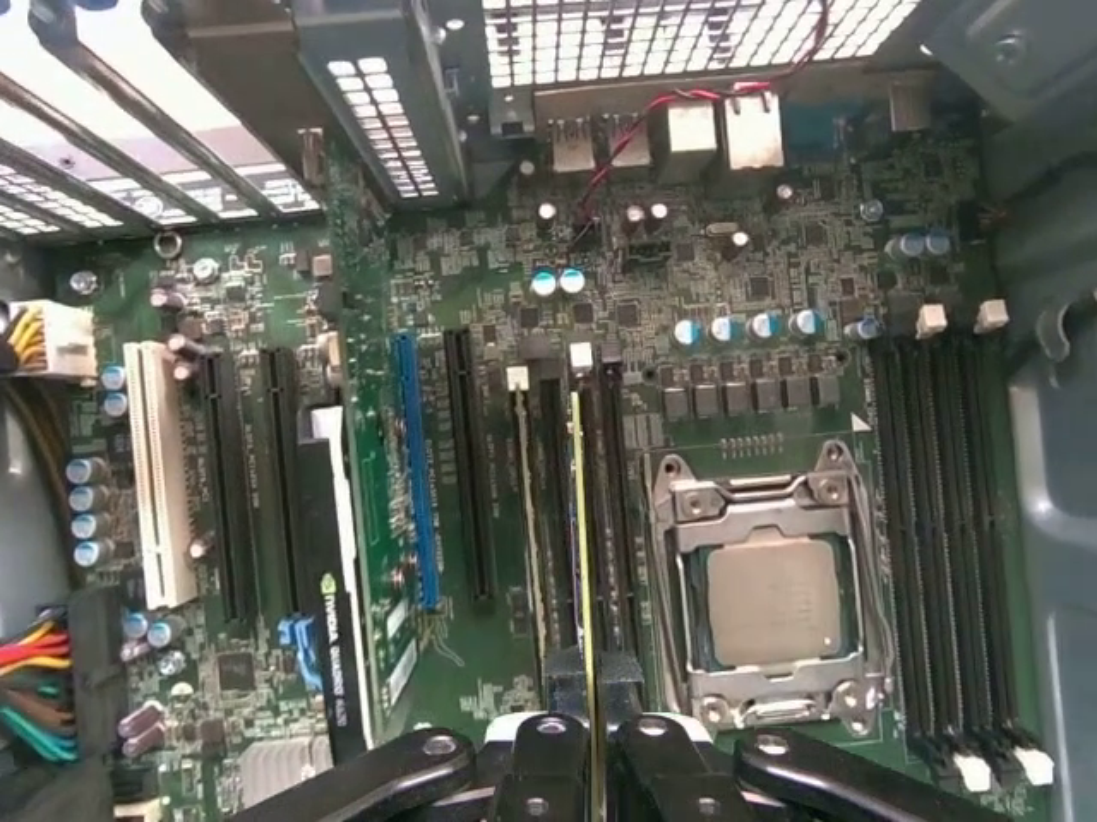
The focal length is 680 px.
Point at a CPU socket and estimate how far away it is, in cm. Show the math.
Location: (767, 589)
Opposite edges: (656, 604), (882, 585)
Size in pixels = sqrt((882 - 656)^2 + (604 - 585)^2) = 227 px
True size: about 7.6 cm
Depth = focal length * true size / size in pixels = 680 * 7.6 / 227 = 22.8 cm
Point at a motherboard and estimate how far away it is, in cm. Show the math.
Location: (713, 394)
Opposite edges: (72, 522), (1010, 460)
Size in pixels = sqrt((1010 - 72)^2 + (522 - 460)^2) = 940 px
True size: about 31.6 cm
Depth = focal length * true size / size in pixels = 680 * 31.6 / 940 = 22.9 cm
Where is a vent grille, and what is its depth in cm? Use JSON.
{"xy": [542, 41], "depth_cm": 17.1}
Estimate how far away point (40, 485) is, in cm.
22.0
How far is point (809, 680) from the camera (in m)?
0.225
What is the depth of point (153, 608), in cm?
21.5
